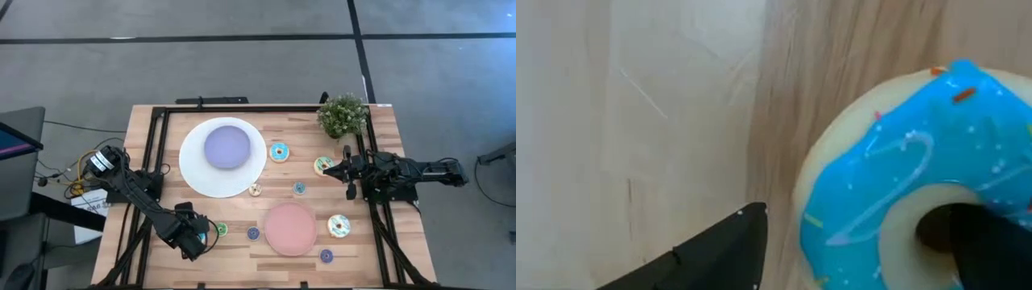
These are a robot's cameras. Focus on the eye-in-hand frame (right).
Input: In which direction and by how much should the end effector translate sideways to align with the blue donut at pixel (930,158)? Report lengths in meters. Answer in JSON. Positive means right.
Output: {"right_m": 0.012}
